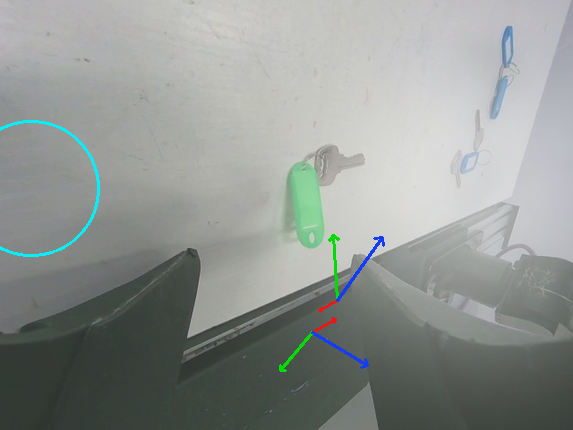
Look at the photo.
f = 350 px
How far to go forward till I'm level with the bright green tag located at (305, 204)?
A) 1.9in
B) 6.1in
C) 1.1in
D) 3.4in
A)
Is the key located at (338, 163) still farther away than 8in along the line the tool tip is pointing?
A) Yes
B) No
B)
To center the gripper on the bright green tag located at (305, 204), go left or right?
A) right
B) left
A)
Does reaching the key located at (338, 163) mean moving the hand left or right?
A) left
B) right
B)
